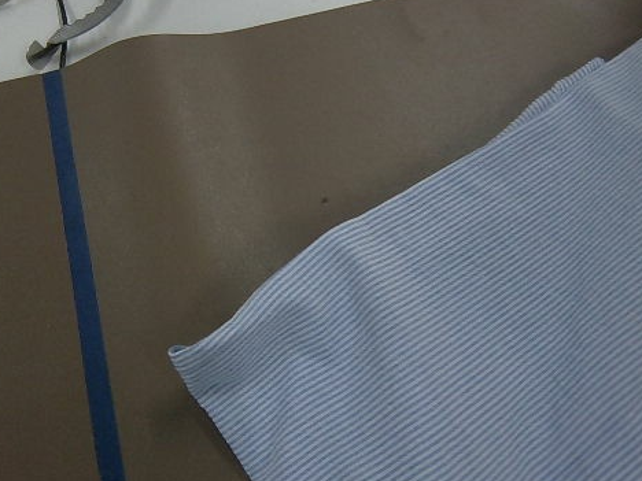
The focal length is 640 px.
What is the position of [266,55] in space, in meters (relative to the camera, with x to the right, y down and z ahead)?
(-0.030, -0.103, 0.349)

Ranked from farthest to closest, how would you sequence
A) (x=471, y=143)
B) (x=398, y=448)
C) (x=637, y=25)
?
(x=637, y=25) > (x=471, y=143) > (x=398, y=448)

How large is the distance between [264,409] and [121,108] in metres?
0.172

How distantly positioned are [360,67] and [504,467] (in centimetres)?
21.2

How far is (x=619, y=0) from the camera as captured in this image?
371 millimetres

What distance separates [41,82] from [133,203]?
92 millimetres

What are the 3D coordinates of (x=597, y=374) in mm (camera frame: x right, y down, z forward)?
(121, 59, 285)

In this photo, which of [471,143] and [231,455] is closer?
[231,455]

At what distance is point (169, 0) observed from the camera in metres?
0.498

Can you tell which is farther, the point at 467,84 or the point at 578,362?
the point at 467,84

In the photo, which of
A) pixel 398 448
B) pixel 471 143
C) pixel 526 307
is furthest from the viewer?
pixel 471 143

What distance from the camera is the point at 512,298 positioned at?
29.9 centimetres

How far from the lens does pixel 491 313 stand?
11.62 inches

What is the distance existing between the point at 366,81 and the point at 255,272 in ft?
0.406

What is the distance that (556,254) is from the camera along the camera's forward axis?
30.8 centimetres

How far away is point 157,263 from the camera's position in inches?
11.79

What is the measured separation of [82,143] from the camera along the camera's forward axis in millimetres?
323

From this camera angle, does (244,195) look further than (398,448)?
Yes

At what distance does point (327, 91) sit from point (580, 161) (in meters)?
0.136

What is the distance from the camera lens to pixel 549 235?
312 mm

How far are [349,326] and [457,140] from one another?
0.394 ft

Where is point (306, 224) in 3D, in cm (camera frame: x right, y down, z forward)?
(-0.7, -0.8, 31.2)

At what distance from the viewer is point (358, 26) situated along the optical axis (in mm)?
359
